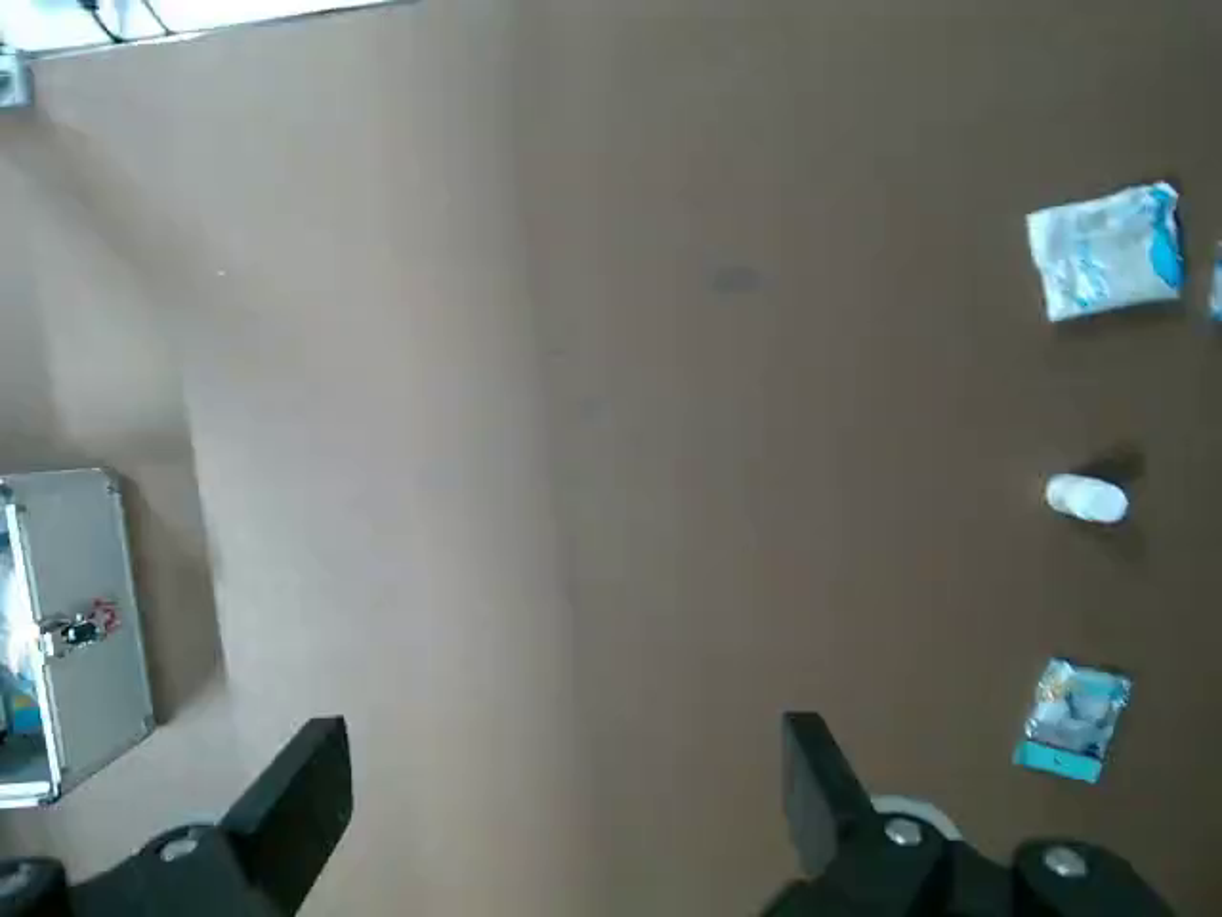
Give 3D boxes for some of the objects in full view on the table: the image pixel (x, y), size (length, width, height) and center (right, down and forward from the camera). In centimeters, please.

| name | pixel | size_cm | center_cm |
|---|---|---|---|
| white bottle | [1081, 497] | [3.4, 3.1, 5.9] | [38.1, 3.1, 59.3] |

